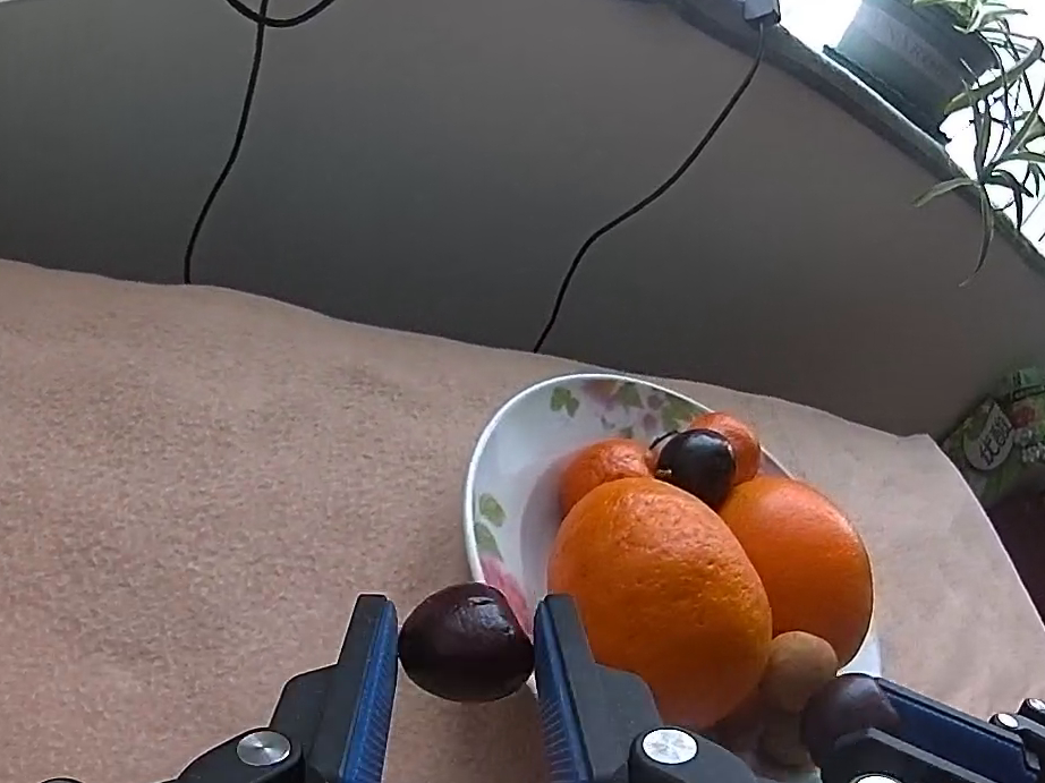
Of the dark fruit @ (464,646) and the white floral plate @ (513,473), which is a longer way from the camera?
white floral plate
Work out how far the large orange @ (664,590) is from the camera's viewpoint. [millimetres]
161
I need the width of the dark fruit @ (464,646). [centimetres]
2.2
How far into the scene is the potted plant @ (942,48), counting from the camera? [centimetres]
41.4
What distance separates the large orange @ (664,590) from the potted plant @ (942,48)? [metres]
0.563
